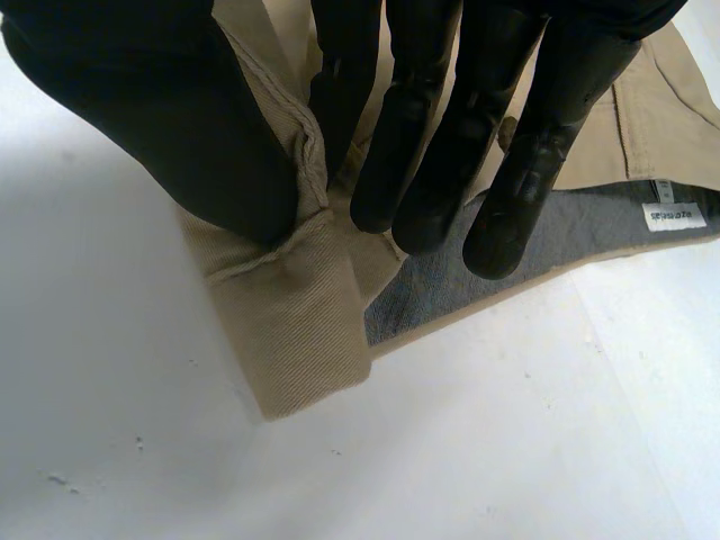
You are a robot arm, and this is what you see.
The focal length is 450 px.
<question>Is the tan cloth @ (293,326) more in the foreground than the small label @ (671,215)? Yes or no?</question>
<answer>yes</answer>
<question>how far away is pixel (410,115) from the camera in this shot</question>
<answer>0.131m</answer>
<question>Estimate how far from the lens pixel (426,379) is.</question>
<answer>0.155m</answer>
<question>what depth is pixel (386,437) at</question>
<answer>0.143m</answer>
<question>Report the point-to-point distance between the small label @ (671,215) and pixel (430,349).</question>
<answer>0.205m</answer>
